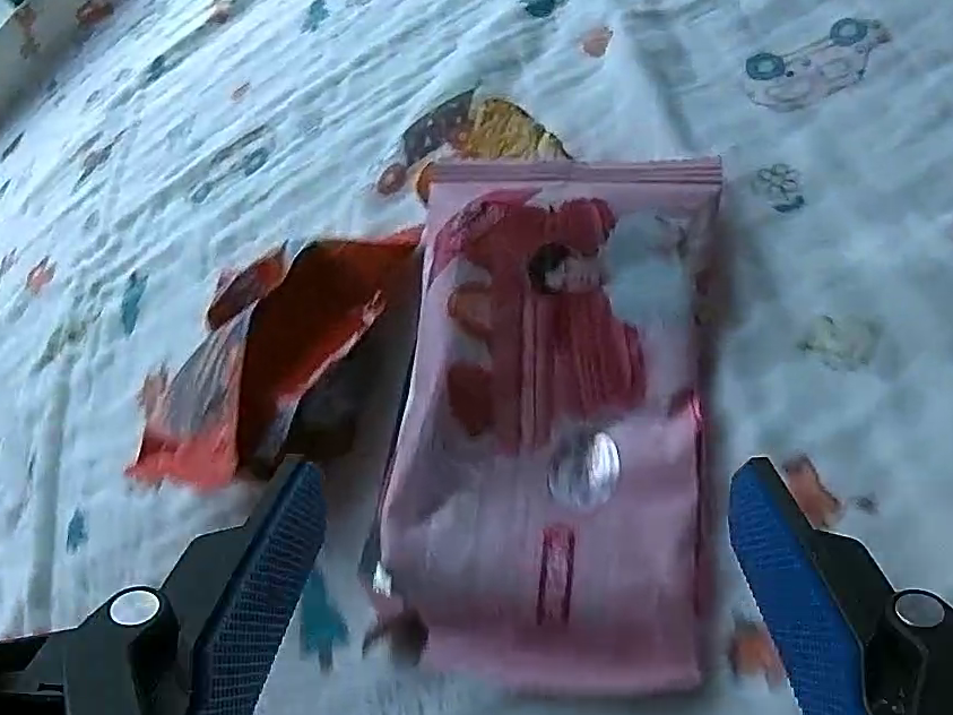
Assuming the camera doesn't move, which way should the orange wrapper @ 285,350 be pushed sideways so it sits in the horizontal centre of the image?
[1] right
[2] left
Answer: 1
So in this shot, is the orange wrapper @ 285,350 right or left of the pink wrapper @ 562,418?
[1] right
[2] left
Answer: 2
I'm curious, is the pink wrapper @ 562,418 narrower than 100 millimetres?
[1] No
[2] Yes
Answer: 2
